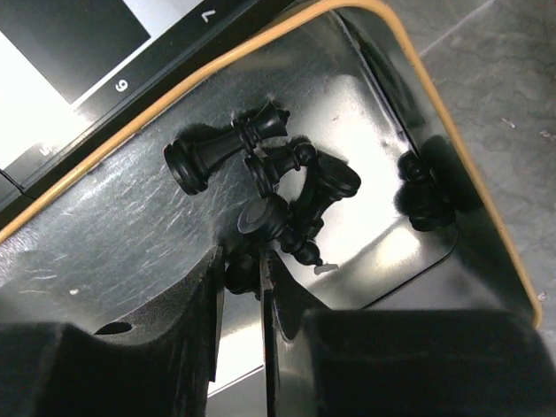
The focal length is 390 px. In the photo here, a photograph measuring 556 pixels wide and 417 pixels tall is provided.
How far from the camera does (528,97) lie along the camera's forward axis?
0.455ft

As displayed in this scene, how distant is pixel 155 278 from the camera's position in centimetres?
15.3

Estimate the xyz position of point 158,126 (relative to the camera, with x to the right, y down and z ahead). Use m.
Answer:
(-0.040, -0.027, 0.126)

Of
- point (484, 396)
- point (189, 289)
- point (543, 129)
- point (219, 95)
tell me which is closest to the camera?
point (484, 396)

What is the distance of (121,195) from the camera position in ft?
0.445

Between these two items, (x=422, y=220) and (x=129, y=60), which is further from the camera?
(x=422, y=220)

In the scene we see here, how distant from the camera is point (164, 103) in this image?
7.9cm

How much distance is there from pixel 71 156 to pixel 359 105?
9.4 cm

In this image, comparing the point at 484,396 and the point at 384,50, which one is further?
the point at 384,50

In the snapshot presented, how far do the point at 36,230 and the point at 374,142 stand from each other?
0.128m

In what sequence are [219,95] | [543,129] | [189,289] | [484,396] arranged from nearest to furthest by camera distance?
1. [484,396]
2. [189,289]
3. [219,95]
4. [543,129]

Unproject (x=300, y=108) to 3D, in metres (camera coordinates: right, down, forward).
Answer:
(0.007, -0.033, 0.129)

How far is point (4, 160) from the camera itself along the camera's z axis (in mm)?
113

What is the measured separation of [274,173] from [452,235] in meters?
0.082

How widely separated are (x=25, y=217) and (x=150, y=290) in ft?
0.244

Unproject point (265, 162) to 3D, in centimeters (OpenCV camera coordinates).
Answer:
(-0.4, -1.5, 12.4)

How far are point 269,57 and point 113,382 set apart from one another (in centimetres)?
10.4

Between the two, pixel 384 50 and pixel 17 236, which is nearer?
pixel 384 50

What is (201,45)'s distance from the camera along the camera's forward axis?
0.343ft

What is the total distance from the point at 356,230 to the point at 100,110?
0.100 metres

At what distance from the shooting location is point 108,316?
0.523 ft

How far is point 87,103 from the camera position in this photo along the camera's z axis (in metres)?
0.108

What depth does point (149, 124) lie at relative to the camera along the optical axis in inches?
4.93
